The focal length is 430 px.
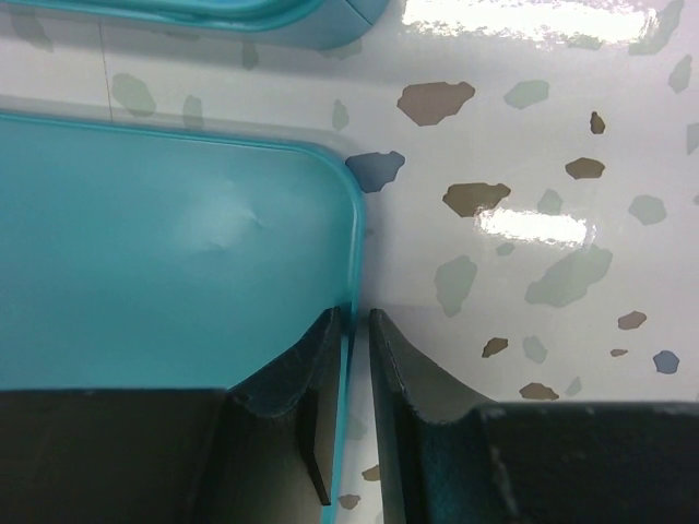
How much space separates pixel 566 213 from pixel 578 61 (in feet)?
0.136

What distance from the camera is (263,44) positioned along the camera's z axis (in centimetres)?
12.2

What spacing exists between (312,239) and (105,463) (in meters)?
0.114

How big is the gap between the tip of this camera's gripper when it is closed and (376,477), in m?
0.079

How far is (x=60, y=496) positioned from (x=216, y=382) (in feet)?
0.490

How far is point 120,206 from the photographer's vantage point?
0.148m

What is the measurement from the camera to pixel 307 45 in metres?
0.111

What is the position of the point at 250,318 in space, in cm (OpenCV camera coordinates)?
(-3.9, 1.8, 15.7)

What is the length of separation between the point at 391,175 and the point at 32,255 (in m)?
0.137

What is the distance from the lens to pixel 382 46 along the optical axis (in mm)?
118

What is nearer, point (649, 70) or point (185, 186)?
point (649, 70)

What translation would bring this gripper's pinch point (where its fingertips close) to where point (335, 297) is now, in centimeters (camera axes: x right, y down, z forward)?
(-0.6, -0.8, 0.0)

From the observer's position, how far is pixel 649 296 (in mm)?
134

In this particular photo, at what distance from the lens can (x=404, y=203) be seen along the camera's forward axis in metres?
0.134

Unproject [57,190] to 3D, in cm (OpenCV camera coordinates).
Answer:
(-10.6, -2.8, 14.9)

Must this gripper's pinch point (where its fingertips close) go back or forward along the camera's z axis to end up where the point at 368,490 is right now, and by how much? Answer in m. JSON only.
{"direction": "forward", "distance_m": 0.037}

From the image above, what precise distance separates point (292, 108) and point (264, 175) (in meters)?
0.022

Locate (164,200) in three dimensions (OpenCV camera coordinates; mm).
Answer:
(-66, -23, 145)

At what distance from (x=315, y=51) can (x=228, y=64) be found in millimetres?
27

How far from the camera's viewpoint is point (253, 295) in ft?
0.504

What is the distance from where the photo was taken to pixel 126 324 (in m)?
0.165

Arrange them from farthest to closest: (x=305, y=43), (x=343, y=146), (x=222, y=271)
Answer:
1. (x=222, y=271)
2. (x=343, y=146)
3. (x=305, y=43)

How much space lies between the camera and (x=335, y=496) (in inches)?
7.51

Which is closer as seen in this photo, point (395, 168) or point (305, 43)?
point (305, 43)

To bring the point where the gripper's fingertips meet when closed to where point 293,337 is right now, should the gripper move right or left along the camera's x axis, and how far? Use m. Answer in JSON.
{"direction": "left", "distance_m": 0.023}

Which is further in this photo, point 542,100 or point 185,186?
point 185,186

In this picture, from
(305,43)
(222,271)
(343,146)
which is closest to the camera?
(305,43)
